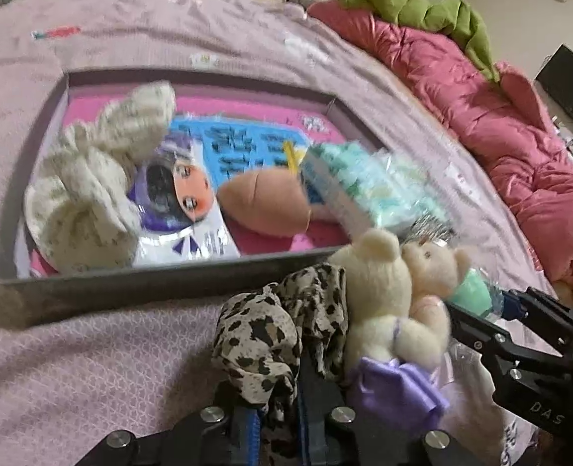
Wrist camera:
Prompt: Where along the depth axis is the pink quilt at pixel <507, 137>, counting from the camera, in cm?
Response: 61.4

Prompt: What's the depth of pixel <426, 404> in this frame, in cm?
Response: 9.2

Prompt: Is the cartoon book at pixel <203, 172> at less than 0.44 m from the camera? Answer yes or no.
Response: yes

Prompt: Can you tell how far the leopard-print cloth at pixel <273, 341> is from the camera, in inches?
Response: 3.4

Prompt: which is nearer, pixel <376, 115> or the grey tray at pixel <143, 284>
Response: grey tray at pixel <143, 284>

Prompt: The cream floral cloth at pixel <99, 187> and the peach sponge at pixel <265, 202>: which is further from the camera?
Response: peach sponge

